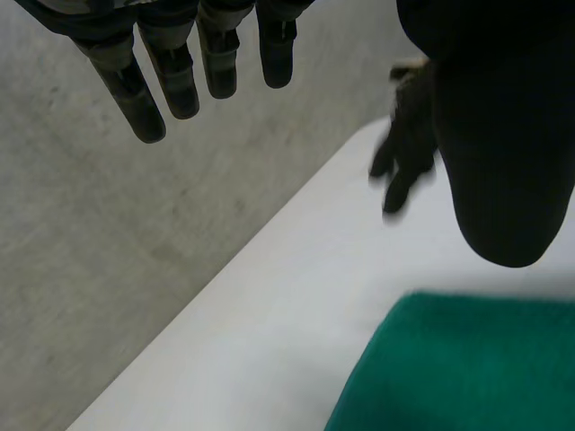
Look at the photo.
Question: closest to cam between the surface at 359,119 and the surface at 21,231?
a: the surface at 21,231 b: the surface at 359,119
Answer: a: the surface at 21,231

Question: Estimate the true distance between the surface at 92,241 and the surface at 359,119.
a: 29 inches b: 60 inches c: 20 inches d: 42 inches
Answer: a: 29 inches

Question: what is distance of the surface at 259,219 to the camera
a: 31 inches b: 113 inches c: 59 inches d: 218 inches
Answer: a: 31 inches

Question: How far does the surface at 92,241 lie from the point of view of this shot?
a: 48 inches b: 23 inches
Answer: b: 23 inches

